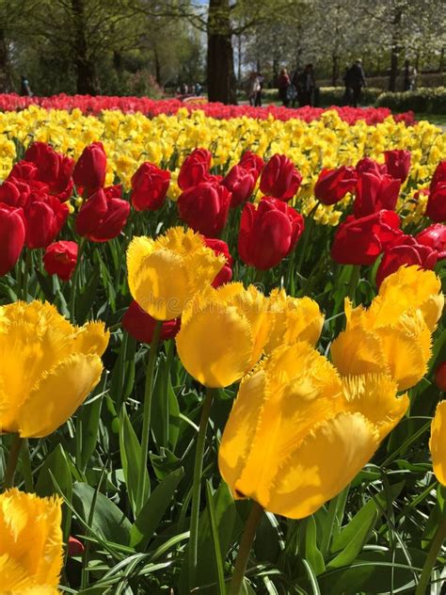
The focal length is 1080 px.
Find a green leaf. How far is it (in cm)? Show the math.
Location: (132, 460)
Endpoints: (123, 407), (135, 514)
Size in the image = sqrt((135 - 123)^2 + (514 - 407)^2) = 108 px
Actual size ≈ 8.9 cm
Distance = focal length * actual size / size in the image = 1080 * 8.9 / 108 = 89.0 cm
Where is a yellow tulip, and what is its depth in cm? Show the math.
Location: (303, 430)
Endpoints: (228, 483), (384, 376)
Size in the image = sqrt((384 - 228)^2 + (483 - 376)^2) = 189 px
Actual size ≈ 9.6 cm
Distance = focal length * actual size / size in the image = 1080 * 9.6 / 189 = 54.9 cm
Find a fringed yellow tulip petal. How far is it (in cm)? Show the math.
Location: (286, 412)
Endpoints: (246, 493), (314, 350)
Size in the image = sqrt((314 - 246)^2 + (493 - 350)^2) = 158 px
Actual size ≈ 8.1 cm
Distance = focal length * actual size / size in the image = 1080 * 8.1 / 158 = 55.4 cm
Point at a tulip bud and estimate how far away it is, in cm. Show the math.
Location: (223, 333)
Endpoints: (199, 381), (250, 285)
Size in the image = sqrt((250 - 199)^2 + (381 - 285)^2) = 109 px
Actual size ≈ 6.6 cm
Distance = focal length * actual size / size in the image = 1080 * 6.6 / 109 = 65.4 cm
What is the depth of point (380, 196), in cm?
129.3
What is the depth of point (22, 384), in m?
0.60
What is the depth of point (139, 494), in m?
0.86
